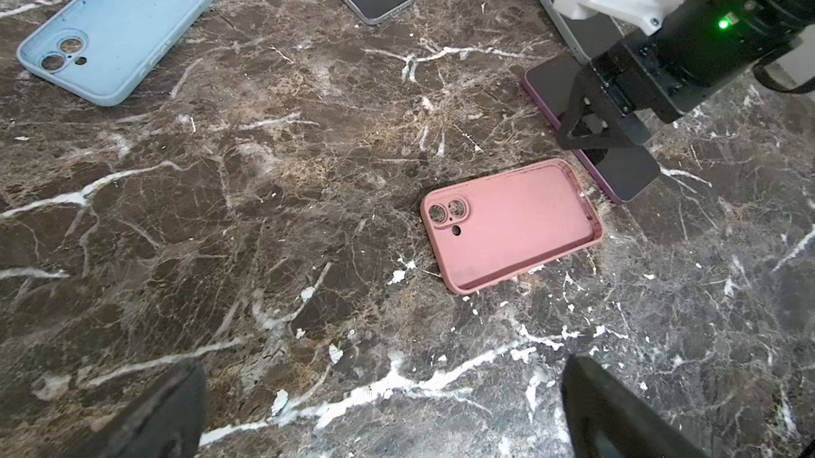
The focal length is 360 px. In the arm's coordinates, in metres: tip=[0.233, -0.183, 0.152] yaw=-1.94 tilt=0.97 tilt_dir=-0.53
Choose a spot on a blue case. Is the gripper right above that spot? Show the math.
Blue case: pixel (97, 47)
Going straight down, the gripper lands at: (328, 383)
Error right in the image ≈ -0.188 m
Error up in the image ≈ 0.212 m
Image right, in the arm's axes = (cos(yaw), sin(yaw)) = (cos(-1.94), sin(-1.94)) = (-0.361, -0.933)
Image up, in the arm's axes = (-sin(yaw), cos(yaw)) = (0.933, -0.361)
Move = error right * image right + error up * image up = -0.188 * (-0.361, -0.933) + 0.212 * (0.933, -0.361) = (0.266, 0.099) m
Target = tip + move = (0.233, -0.183) + (0.266, 0.099) = (0.499, -0.084) m
Length of the move = sqrt(0.266^2 + 0.099^2) = 0.284 m
Lined up (within 0.02 m)? 0.284 >= 0.02, so no
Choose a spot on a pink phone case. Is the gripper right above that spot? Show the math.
Pink phone case: pixel (508, 222)
Going straight down, the gripper lands at: (328, 383)
Error right in the image ≈ 0.137 m
Error up in the image ≈ 0.106 m
Image right, in the arm's axes = (cos(yaw), sin(yaw)) = (cos(-1.94), sin(-1.94)) = (-0.361, -0.933)
Image up, in the arm's axes = (-sin(yaw), cos(yaw)) = (0.933, -0.361)
Move = error right * image right + error up * image up = 0.137 * (-0.361, -0.933) + 0.106 * (0.933, -0.361) = (0.049, -0.166) m
Target = tip + move = (0.233, -0.183) + (0.049, -0.166) = (0.282, -0.349) m
Length of the move = sqrt(0.049^2 + (-0.166)^2) = 0.173 m
Lined up (within 0.02 m)? 0.173 >= 0.02, so no
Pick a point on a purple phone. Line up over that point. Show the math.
Purple phone: pixel (622, 168)
Going straight down, the gripper lands at: (328, 383)
Error right in the image ≈ 0.264 m
Error up in the image ≈ 0.163 m
Image right, in the arm's axes = (cos(yaw), sin(yaw)) = (cos(-1.94), sin(-1.94)) = (-0.361, -0.933)
Image up, in the arm's axes = (-sin(yaw), cos(yaw)) = (0.933, -0.361)
Move = error right * image right + error up * image up = 0.264 * (-0.361, -0.933) + 0.163 * (0.933, -0.361) = (0.057, -0.305) m
Target = tip + move = (0.233, -0.183) + (0.057, -0.305) = (0.290, -0.488) m
Length of the move = sqrt(0.057^2 + (-0.305)^2) = 0.310 m
Lined up before moving (within 0.02 m)? 0.310 >= 0.02, so no
